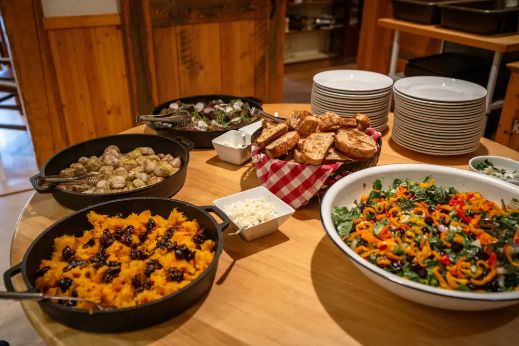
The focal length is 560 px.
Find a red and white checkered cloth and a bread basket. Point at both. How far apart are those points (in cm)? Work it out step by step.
Red and white checkered cloth: pixel (295, 176), depth ≈ 116.7 cm
Bread basket: pixel (302, 188), depth ≈ 117.8 cm
Gap in the image plane ≈ 2.9 cm
Depth gap = 117.8 − 116.7 = 1.1 cm
Straight-line distance = √(gap in the image plane² + depth gap²) = √(2.9² + 1.1²) = 3.1 cm
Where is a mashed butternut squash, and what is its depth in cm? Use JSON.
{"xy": [126, 260], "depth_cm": 99.8}
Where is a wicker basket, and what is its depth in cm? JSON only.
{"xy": [343, 166], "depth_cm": 116.0}
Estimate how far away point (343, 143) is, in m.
1.183
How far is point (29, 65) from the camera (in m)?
2.149
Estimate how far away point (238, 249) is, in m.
1.105
